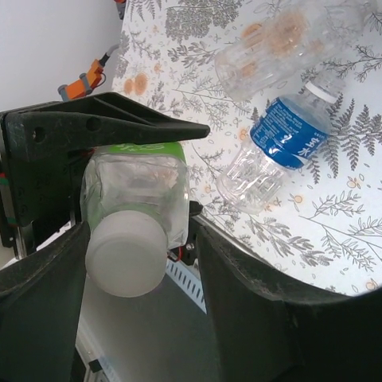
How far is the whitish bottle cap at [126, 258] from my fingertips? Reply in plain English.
Estimated at 3 centimeters.
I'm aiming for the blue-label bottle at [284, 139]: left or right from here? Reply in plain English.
The blue-label bottle at [284, 139]? right.
